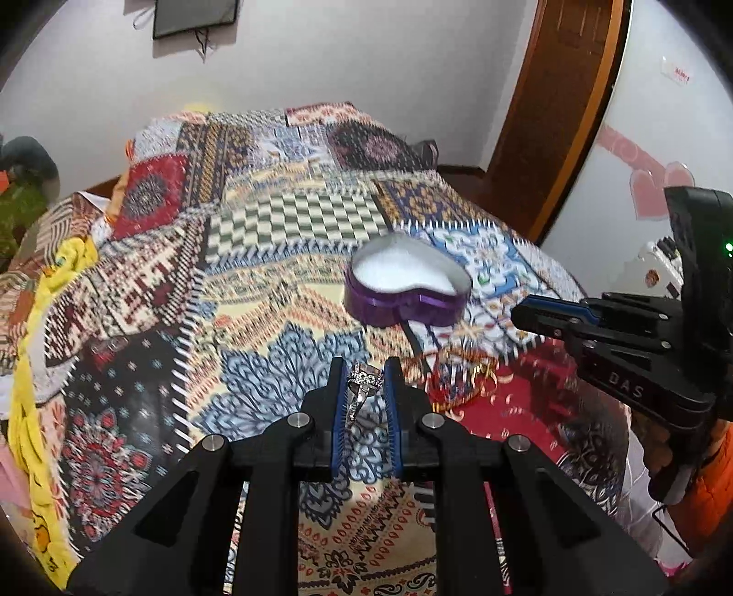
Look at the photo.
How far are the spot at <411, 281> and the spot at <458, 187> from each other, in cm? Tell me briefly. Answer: Around 197.0 cm.
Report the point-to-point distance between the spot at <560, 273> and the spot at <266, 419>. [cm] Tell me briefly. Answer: ~41.6 cm
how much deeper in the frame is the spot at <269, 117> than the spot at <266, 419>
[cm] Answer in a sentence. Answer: The spot at <269, 117> is farther by 53.6 cm.
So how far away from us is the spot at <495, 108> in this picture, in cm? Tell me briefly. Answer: 168.0 cm, roughly.
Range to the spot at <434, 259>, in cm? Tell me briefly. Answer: Estimated at 25.1 cm.
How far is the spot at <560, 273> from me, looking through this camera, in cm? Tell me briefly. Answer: Around 34.9 cm.
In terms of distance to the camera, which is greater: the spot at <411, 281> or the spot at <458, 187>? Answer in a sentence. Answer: I'd go with the spot at <458, 187>.
